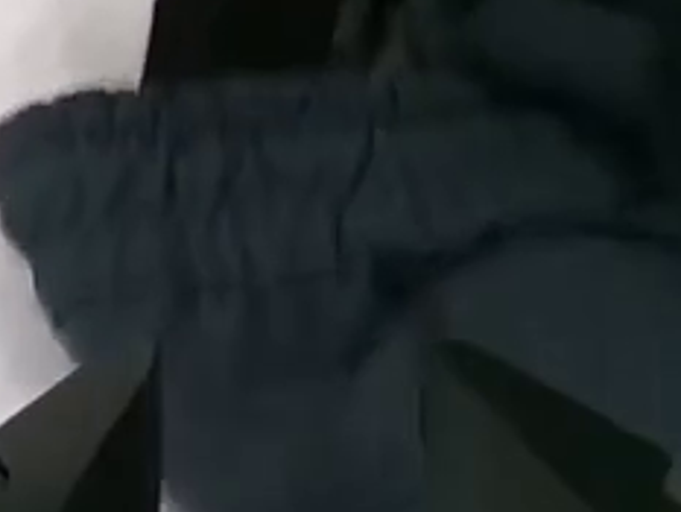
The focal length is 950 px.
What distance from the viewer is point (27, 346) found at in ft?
0.706

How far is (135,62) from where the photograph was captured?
0.251 metres

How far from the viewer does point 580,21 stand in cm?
21.1

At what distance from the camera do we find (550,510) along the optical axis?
7.6 cm

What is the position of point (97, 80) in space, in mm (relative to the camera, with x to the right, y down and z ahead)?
(-65, -47, 247)

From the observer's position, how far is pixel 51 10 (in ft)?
0.840

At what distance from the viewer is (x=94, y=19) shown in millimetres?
256

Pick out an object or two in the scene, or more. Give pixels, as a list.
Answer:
- ribbed hem (279,185)

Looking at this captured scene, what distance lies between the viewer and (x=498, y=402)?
0.089 m

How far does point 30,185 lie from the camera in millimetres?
194

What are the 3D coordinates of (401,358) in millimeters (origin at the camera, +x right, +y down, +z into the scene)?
(12, 21, 199)
